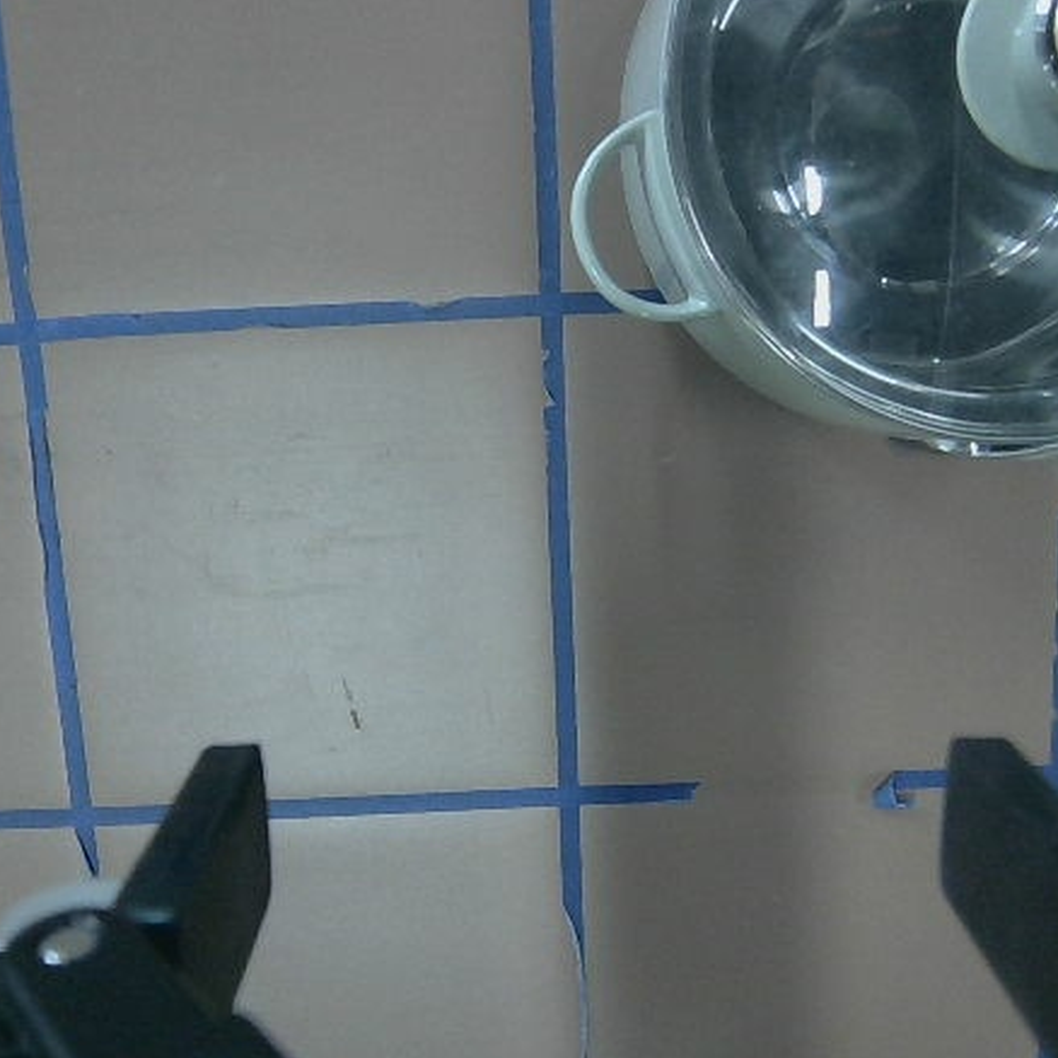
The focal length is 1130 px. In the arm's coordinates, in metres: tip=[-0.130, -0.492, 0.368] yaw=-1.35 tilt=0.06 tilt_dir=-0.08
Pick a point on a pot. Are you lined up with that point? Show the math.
Pot: at (945, 172)
Going straight down, the gripper lands at: (550, 465)
Offset right in the image ≈ 0.161 m
Offset up in the image ≈ 0.124 m
Image right, in the arm's axes = (cos(yaw), sin(yaw)) = (cos(-1.35), sin(-1.35)) = (0.219, -0.976)
Image up, in the arm's axes = (-sin(yaw), cos(yaw)) = (0.976, 0.219)
Move = offset right · image right + offset up · image up = 0.161 · (0.219, -0.976) + 0.124 · (0.976, 0.219) = (0.156, -0.130) m
Goal = tip + move = (-0.130, -0.492) + (0.156, -0.130) = (0.026, -0.622) m
Length of the move = √(0.156² + (-0.130)²) = 0.203 m
Lined up (within 0.02 m)? 0.203 ≥ 0.02, so no
